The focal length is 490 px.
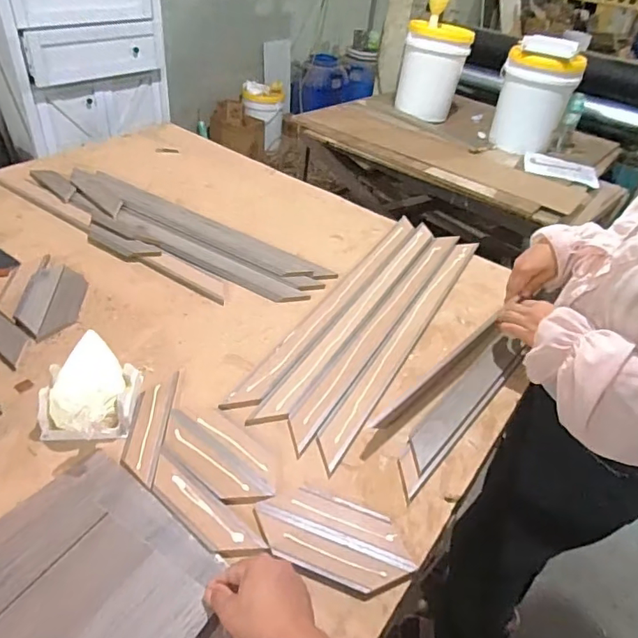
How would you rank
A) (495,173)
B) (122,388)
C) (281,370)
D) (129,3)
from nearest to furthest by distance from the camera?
(122,388) < (281,370) < (495,173) < (129,3)

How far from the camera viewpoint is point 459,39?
2016 mm

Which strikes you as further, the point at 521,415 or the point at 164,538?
the point at 521,415

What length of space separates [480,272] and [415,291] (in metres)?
0.159

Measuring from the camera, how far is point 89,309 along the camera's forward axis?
2.718 ft

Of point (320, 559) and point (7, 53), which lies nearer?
point (320, 559)

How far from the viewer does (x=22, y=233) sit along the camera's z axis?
3.170 ft

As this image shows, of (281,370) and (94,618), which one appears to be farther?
(281,370)

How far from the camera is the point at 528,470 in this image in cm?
86.1

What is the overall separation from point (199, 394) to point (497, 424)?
16.79 inches

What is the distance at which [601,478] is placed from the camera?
80.3 cm

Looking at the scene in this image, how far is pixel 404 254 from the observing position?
1.023 meters

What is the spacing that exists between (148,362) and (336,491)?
1.135 feet

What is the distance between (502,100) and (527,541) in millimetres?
1737

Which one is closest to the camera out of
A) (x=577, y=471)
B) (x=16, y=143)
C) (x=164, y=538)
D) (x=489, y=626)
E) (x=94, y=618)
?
(x=94, y=618)

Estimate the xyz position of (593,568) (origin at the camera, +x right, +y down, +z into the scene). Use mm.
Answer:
(788, 719, 1419)

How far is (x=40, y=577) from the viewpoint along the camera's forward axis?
48.7cm

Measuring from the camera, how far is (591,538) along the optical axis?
2.729 feet

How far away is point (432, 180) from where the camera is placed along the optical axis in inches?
72.10

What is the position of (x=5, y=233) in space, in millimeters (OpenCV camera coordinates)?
(-611, -166, 961)

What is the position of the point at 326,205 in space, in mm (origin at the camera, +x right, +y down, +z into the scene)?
(17, -263, 1144)

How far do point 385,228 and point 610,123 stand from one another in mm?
1999

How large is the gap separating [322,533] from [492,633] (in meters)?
0.778
